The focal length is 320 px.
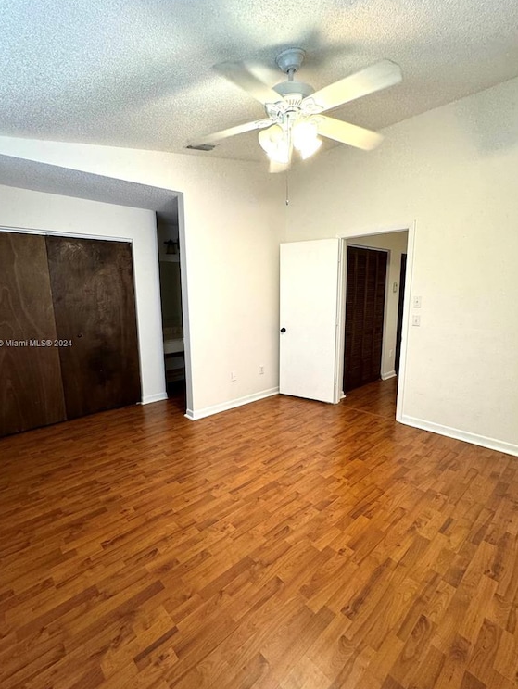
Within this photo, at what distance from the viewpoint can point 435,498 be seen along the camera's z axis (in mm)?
2146

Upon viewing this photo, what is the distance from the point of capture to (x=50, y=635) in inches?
50.8

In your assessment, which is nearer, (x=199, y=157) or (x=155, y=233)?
(x=199, y=157)

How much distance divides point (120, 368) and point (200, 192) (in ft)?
7.23

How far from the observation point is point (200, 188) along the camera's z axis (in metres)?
3.24

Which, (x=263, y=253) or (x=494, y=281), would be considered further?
(x=263, y=253)

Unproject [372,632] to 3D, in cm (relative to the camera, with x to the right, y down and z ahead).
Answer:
(46, 118, 133)

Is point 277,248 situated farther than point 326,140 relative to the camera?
Yes

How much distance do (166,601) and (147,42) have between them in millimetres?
2646

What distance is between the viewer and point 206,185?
3.28 meters

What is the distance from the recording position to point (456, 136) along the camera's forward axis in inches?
105

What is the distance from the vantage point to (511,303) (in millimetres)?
2579

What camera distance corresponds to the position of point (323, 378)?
151 inches

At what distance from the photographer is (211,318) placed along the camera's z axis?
3.49 metres

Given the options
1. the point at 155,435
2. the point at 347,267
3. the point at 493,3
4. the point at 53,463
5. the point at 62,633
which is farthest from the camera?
the point at 347,267

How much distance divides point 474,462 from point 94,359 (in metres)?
3.80

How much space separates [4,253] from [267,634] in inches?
140

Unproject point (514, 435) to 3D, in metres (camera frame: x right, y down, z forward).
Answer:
(2.06, 0.74, 2.66)

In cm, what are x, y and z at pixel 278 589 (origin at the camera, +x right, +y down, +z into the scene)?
(9, 115, 151)

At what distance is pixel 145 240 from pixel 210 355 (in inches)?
64.5

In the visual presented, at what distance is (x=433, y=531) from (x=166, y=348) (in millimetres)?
3664

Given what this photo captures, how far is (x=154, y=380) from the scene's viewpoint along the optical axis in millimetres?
4096

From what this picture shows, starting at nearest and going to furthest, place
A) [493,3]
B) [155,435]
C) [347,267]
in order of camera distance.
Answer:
[493,3] < [155,435] < [347,267]
